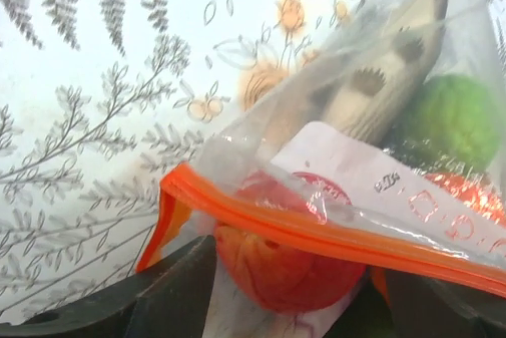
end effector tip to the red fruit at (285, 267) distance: 1 centimeter
